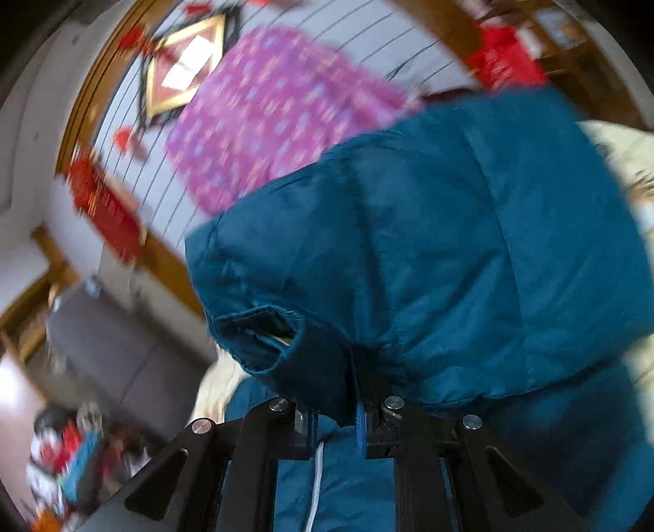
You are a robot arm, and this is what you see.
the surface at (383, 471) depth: 15 centimeters
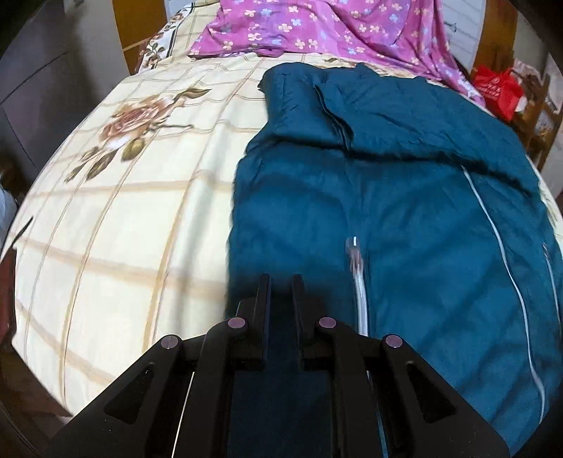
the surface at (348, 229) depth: 15 centimeters
